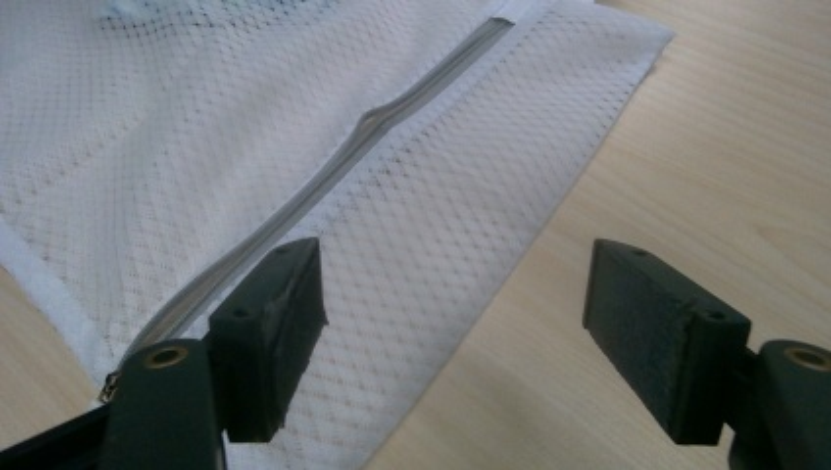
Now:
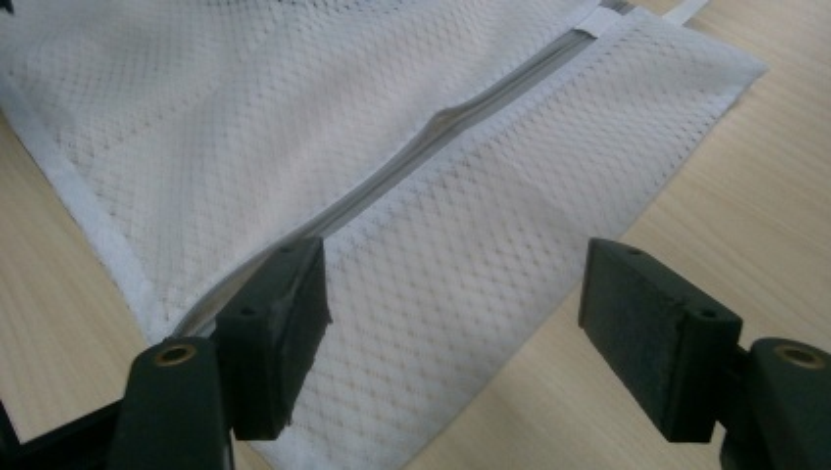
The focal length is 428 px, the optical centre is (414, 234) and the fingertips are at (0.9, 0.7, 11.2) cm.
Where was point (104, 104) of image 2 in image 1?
[27, 149]
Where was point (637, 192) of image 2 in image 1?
[567, 165]
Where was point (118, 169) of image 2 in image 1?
[48, 212]
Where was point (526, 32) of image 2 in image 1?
[446, 26]
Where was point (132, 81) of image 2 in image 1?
[55, 122]
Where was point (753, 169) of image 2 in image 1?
[674, 129]
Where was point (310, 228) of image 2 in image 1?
[250, 243]
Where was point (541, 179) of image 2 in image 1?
[472, 164]
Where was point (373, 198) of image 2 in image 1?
[309, 206]
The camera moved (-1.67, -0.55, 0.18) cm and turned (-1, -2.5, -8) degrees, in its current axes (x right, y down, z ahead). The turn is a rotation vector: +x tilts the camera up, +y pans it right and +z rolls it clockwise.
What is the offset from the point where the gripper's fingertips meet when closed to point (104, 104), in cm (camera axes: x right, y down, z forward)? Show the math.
In image 1: (27, 149)
Lens distortion: small
Without the rotation = (27, 149) rotated by (1, 2.5, 8) degrees = (73, 94)
Disparity in x = 73 - 104 = -31 px
Pixels from centre = 73 - 414 = -341 px
Depth = (focal length * move right - pixels from centre * move ahead) / disparity = (428 * (-1.67) - (-341) * 0.18) / (-31) = (-714.76 - (-61.38)) / (-31) = -653.38 / (-31) = 21.1 cm
Right of the camera ≈ -15.5 cm
Down from the camera ≈ -6.5 cm
From the fingertips = (right, down, depth) - fingertips = (-15.5, -6.5, 21.1) - (0.9, 0.7, 11.2) = (-16.4, -7.2, 9.9) cm
Is that point where the fingertips would close? no
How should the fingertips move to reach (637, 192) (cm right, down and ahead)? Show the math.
In image 1: (567, 165)
Lens distortion: small
Without the rotation = (567, 165) rotated by (1, 2.5, 8) degrees = (598, 180)
Disparity in x = 598 - 637 = -39 px
Pixels from centre = 598 - 414 = 184 px
Depth = (focal length * move right - pixels from centre * move ahead) / disparity = (428 * (-1.67) - 184 * 0.18) / (-39) = (-714.76 - 33.12) / (-39) = -747.88 / (-39) = 19.2 cm
Right of the camera = (x - centre x) * depth / focal length = (637 - 414) * 19.2 / 428 = 10.0 cm
Down from the camera = (y - centre y) * depth / focal length = (192 - 234) * 19.2 / 428 = -1.9 cm
From the fingertips = (right, down, depth) - fingertips = (10.0, -1.9, 19.2) - (0.9, 0.7, 11.2) = (9.1, -2.6, 8.0) cm
Is that point where the fingertips would close? no
